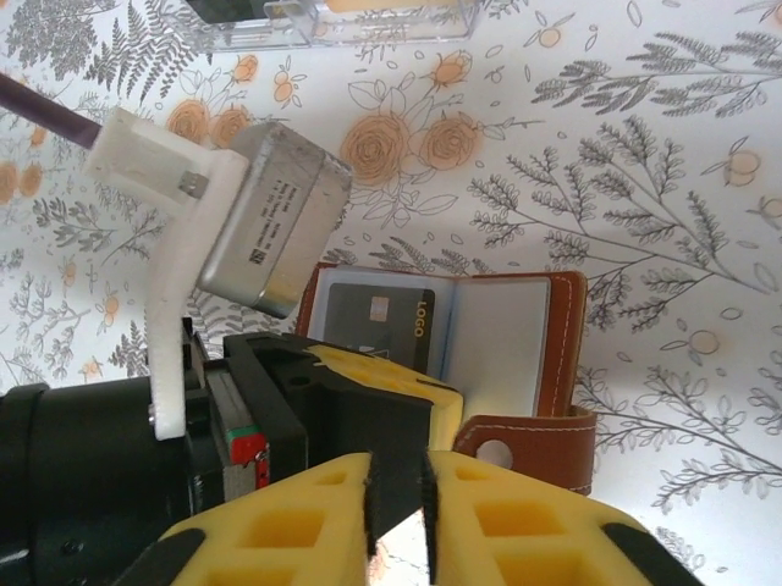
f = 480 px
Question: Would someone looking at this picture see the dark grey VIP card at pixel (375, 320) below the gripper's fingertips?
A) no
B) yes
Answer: A) no

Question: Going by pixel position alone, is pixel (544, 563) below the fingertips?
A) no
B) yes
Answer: B) yes

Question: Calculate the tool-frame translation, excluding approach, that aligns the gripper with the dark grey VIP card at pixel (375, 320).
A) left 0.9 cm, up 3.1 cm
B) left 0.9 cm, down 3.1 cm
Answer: B) left 0.9 cm, down 3.1 cm

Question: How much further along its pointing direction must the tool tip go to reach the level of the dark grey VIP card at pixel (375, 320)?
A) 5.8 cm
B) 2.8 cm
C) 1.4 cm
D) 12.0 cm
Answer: D) 12.0 cm

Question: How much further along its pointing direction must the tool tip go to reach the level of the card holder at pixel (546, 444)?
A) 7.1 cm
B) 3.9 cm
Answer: B) 3.9 cm

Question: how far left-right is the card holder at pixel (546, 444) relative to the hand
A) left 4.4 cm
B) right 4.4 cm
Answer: B) right 4.4 cm

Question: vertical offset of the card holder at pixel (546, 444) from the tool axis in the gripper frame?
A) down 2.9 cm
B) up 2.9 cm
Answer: A) down 2.9 cm

